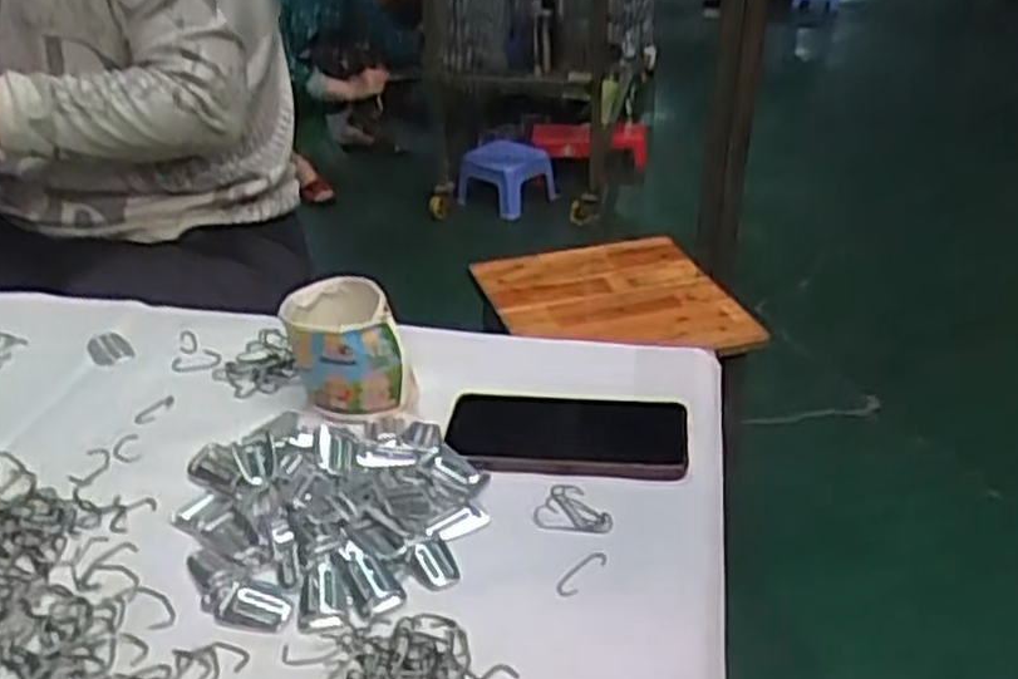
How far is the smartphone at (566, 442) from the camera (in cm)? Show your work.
Edges: (445, 431), (688, 442)
Real size across the view ≈ 17.0 cm
Size in the image = √((688 - 445)² + (442 - 431)²) = 243 px
Focal length ≈ 940 px
Depth = focal length × real size / size in the image = 940 × 17.0 / 243 = 65.8 cm
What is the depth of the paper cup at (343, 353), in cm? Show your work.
Edges: (324, 278), (370, 416)
Real size across the view ≈ 10.7 cm
Size in the image = √((370 - 324)² + (416 - 278)²) = 145 px
Depth = focal length × real size / size in the image = 940 × 10.7 / 145 = 69.4 cm
